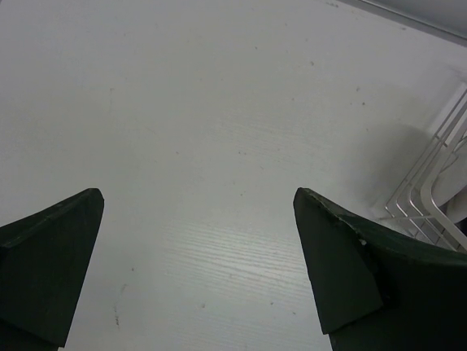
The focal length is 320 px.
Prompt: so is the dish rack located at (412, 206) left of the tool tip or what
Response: No.

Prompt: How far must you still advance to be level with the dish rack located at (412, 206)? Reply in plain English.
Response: The axial distance from the jaws to the dish rack located at (412, 206) is 16.2 centimeters.

